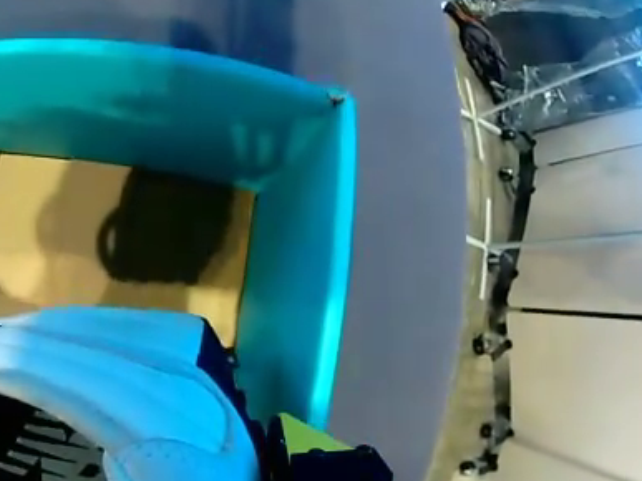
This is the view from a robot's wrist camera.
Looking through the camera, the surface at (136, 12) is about 246 millimeters away.
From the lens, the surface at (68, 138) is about 176 millimeters away.
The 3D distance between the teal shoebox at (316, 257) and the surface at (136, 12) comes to 294 millimeters.
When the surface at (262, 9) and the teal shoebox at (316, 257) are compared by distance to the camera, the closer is the teal shoebox at (316, 257).
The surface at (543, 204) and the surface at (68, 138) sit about 1909 millimeters from each other.
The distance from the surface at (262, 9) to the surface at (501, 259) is 1517 millimeters.
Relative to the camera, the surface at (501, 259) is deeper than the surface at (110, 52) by 1378 millimeters.
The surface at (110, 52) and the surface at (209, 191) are 149 millimeters apart.
